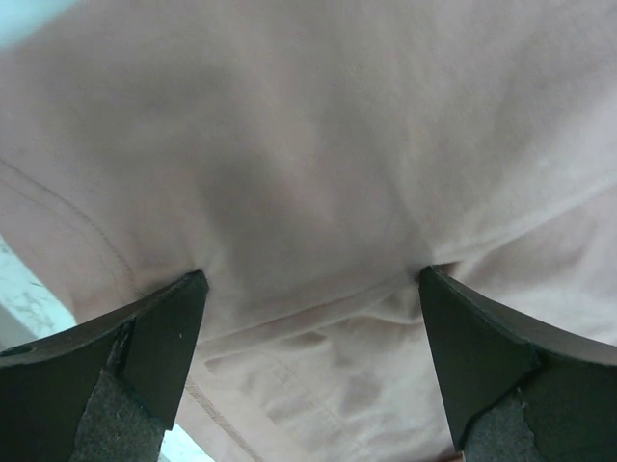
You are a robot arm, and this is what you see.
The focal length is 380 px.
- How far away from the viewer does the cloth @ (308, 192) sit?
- about 132 millimeters
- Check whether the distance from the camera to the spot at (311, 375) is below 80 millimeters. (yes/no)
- no
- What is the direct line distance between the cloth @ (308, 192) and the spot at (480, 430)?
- about 86 millimeters
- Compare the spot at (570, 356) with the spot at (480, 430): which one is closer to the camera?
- the spot at (570, 356)
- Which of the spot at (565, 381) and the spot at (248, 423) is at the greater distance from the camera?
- the spot at (248, 423)
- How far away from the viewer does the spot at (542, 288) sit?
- about 146 millimeters
